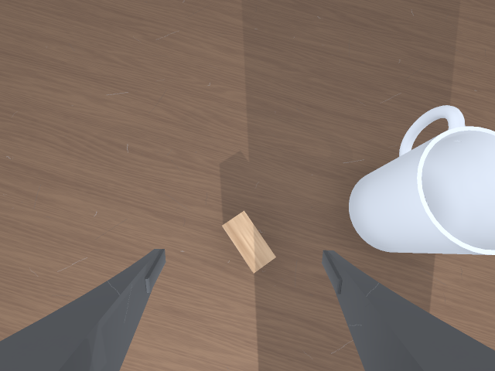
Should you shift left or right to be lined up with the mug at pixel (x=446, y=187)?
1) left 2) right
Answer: 2)
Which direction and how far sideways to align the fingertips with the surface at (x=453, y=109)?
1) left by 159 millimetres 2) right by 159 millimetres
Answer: 2)
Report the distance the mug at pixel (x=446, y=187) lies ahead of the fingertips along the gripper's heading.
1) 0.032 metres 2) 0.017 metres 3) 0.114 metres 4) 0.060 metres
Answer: 3)
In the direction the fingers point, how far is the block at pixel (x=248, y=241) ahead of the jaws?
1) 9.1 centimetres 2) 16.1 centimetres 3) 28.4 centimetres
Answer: 1)
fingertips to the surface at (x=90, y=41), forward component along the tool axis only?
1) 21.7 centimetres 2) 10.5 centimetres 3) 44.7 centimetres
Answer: 1)
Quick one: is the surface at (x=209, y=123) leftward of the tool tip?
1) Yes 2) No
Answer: 1)
